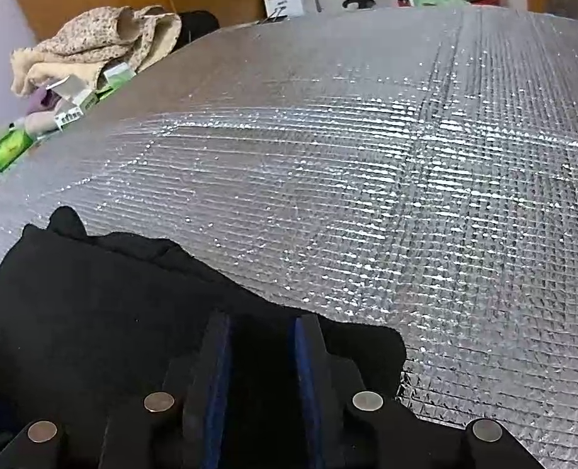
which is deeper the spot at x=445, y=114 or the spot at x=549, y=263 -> the spot at x=445, y=114
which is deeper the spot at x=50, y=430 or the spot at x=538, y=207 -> the spot at x=538, y=207
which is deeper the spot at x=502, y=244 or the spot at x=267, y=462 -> the spot at x=502, y=244
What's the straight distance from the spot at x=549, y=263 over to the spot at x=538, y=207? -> 1.4 inches
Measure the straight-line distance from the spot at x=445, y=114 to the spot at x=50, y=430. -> 10.4 inches
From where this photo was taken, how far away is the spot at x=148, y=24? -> 29.5 inches
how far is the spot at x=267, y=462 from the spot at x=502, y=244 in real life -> 5.3 inches
